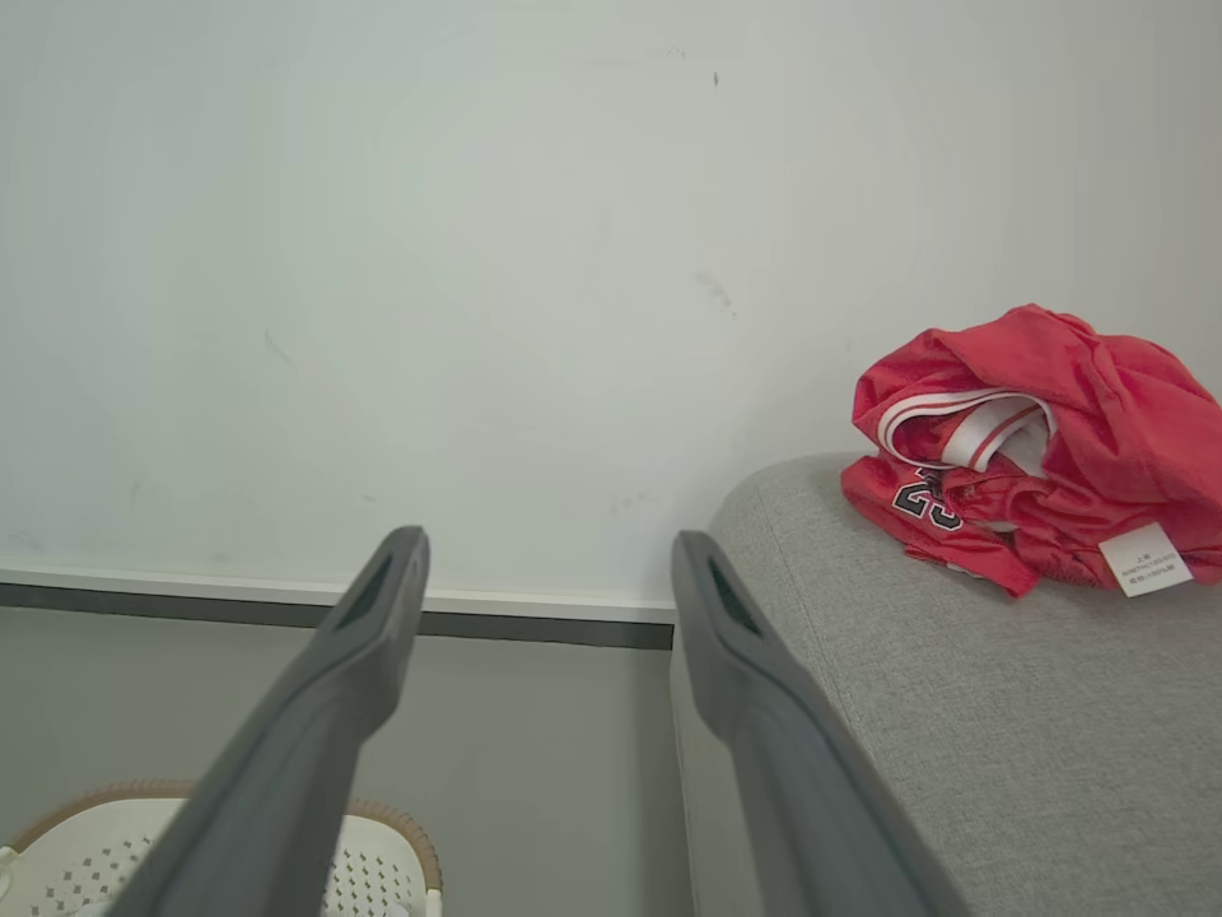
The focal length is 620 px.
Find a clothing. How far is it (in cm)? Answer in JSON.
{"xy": [1054, 437], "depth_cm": 29.3}
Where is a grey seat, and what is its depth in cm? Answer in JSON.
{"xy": [1116, 740], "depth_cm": 23.2}
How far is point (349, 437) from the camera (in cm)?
66.0
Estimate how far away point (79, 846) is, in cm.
42.4
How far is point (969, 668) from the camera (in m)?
0.28
